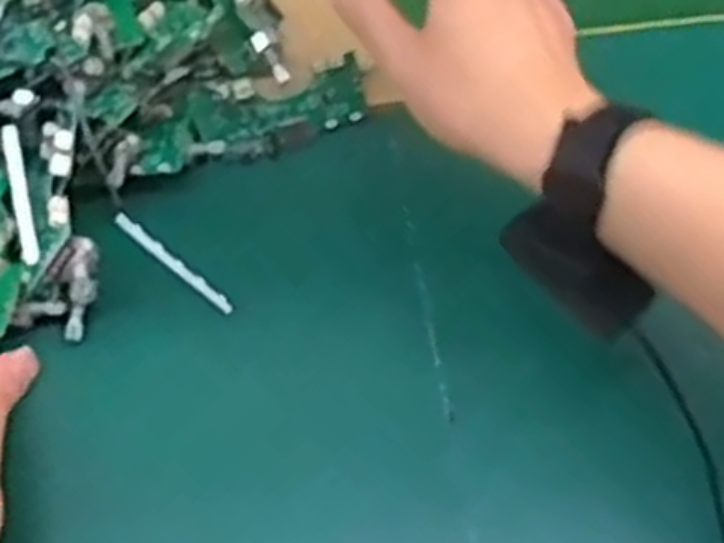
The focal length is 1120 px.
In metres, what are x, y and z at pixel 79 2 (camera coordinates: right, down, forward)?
(-0.136, -0.132, 0.566)

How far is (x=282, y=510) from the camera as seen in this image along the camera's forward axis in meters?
0.499

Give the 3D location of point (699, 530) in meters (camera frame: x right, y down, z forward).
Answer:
(0.147, 0.113, 0.478)

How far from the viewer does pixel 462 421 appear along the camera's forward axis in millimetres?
508

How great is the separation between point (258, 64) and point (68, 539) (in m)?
0.248

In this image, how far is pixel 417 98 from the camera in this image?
0.476 metres

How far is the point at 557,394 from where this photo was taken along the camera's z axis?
511 millimetres

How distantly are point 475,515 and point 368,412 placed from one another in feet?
0.223

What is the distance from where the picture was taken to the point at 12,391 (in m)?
0.506

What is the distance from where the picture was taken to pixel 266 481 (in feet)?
1.659

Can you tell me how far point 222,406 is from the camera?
20.44 inches

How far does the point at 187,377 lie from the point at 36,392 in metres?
0.064

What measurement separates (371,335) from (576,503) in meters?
0.122

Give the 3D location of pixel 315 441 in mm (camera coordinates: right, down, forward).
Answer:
(-19, 76, 512)

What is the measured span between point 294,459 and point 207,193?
0.467 feet

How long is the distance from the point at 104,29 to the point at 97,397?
0.174 m

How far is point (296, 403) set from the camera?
51.9cm

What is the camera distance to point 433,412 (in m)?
0.512
